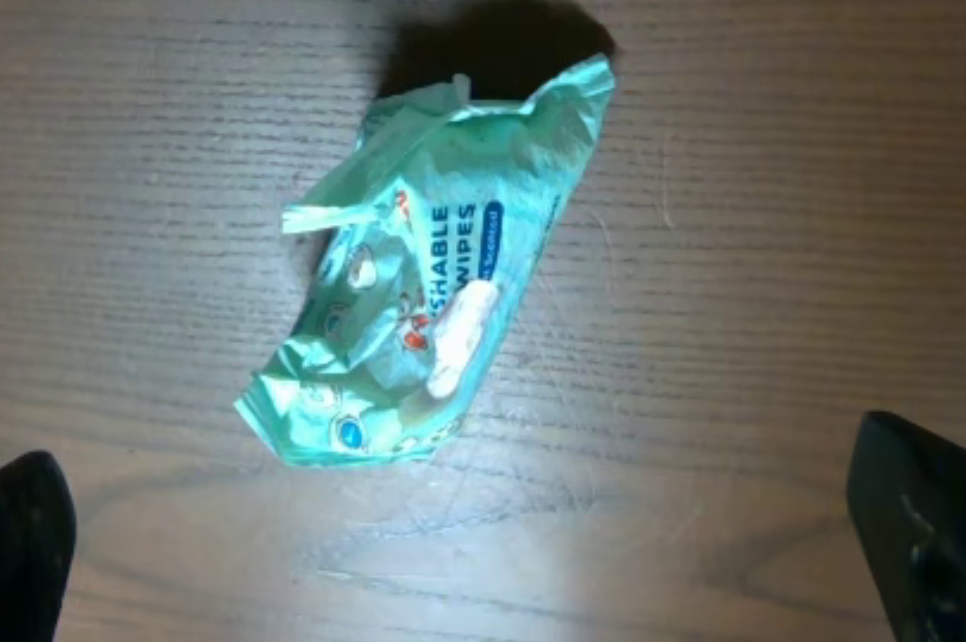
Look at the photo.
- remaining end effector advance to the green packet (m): 0.077
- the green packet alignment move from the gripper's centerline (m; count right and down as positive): 0.000, -0.006
